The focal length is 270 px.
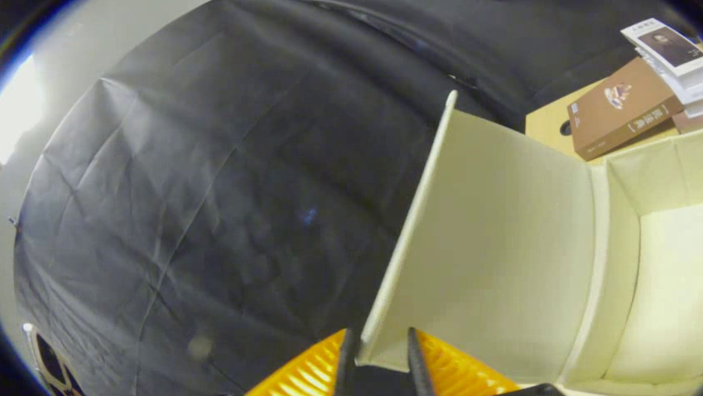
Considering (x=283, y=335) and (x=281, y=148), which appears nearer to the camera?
(x=283, y=335)

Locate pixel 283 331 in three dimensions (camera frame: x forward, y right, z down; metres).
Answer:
(0.488, -0.149, 0.311)

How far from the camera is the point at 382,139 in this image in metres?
0.683

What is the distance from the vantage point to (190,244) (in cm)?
49.6

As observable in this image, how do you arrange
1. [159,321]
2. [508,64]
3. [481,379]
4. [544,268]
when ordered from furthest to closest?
[508,64], [159,321], [544,268], [481,379]

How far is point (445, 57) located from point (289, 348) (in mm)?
1074

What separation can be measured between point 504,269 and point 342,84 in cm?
68.6

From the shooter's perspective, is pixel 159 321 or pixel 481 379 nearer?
pixel 481 379

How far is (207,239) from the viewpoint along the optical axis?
1.674 ft

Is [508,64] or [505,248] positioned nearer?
[505,248]

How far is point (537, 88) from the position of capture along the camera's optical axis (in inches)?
27.65

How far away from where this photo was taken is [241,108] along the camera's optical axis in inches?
23.58

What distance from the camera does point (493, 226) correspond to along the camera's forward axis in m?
0.184

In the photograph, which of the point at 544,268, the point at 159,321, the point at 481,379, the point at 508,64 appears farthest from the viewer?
the point at 508,64

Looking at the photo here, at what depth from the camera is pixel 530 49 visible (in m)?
0.595

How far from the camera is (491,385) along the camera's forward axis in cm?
7.0

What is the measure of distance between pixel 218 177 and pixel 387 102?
0.492 meters

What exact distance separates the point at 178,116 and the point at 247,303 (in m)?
0.530

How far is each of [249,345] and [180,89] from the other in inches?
28.76

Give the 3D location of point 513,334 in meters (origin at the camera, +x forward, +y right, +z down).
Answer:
(0.148, 0.117, 0.112)

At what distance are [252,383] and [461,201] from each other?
590 mm

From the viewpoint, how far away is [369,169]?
65.0cm

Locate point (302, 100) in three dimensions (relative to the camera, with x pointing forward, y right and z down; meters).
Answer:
(0.650, -0.129, -0.286)
